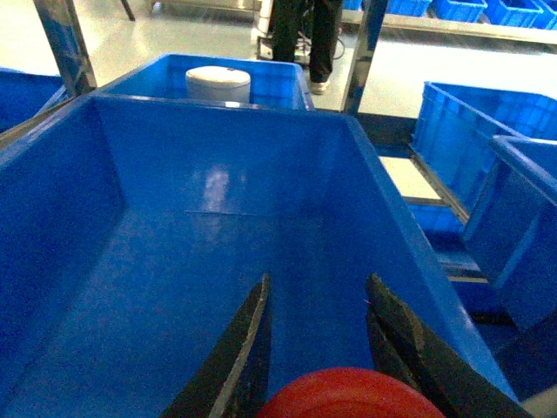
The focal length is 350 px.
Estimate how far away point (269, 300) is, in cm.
9.6
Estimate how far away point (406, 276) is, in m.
0.255
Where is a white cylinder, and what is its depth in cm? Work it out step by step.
Pixel: (218, 83)
Endpoints: (186, 81), (250, 86)
Size in the image = √((250 - 186)² + (86 - 81)²) = 64 px
Physical size ≈ 13.8 cm
Distance = focal length · physical size / size in the image = 350 · 13.8 / 64 = 75.5 cm
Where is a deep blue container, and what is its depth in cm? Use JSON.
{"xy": [218, 252], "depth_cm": 47.8}
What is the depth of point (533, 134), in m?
0.898
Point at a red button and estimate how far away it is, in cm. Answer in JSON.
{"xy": [350, 398], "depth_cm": 6.2}
